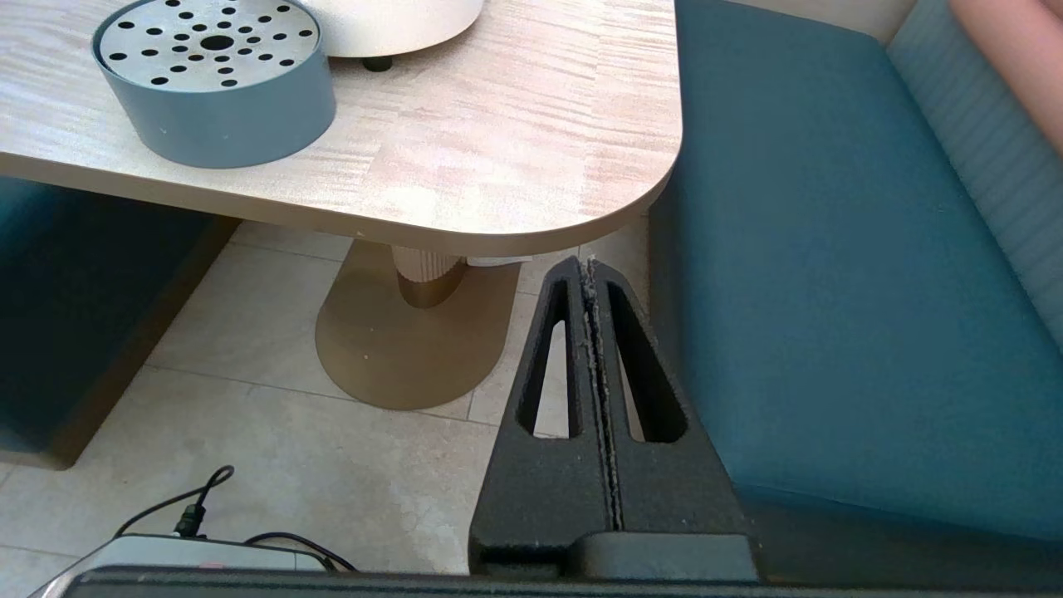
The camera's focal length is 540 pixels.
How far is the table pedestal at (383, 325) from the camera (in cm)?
111.5
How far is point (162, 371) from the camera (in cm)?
100.2
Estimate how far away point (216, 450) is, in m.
0.93
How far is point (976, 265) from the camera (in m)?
0.75
